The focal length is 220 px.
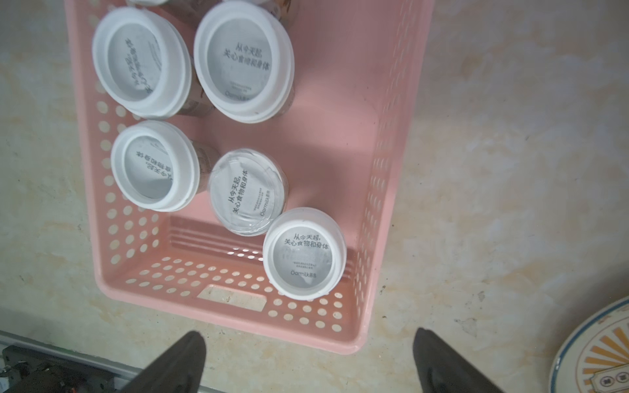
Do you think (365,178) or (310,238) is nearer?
(310,238)

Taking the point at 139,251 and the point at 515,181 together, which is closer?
the point at 515,181

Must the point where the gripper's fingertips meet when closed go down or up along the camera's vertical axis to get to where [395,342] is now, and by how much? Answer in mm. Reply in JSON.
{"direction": "down", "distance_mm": 103}

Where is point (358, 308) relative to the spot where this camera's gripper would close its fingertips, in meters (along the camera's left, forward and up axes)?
(-0.042, 0.101, -0.033)

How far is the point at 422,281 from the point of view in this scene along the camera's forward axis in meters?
0.248

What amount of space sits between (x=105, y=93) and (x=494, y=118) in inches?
13.39

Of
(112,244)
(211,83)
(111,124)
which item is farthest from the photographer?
(112,244)

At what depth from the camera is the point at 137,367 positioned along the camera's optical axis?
1.138ft

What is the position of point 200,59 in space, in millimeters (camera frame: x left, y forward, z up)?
(76, 152, 96)

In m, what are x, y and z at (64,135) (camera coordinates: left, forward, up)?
(0.316, 0.281, 0.086)

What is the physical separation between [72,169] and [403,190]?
16.43 inches

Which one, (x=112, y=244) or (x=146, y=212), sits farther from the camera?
(x=146, y=212)

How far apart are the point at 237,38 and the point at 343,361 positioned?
33.8 cm

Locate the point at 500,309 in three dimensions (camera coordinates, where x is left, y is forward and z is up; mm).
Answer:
(-208, 241, -105)

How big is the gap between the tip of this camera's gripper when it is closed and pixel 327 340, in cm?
10.5

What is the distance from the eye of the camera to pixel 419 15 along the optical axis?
0.135 metres

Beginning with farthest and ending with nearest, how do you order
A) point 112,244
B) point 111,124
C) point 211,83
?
1. point 112,244
2. point 111,124
3. point 211,83

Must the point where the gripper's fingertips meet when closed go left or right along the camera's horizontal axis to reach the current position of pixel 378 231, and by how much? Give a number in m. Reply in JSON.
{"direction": "right", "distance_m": 0.049}

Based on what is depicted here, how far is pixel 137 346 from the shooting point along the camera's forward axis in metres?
0.339

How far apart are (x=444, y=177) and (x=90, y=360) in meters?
0.554

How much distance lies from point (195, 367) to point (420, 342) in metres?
0.089

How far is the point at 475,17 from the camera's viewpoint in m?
0.191

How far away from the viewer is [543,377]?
250 millimetres

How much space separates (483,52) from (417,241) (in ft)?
0.567

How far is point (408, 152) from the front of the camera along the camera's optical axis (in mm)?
222

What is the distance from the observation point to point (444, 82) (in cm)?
20.5

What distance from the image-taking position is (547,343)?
24.0 cm
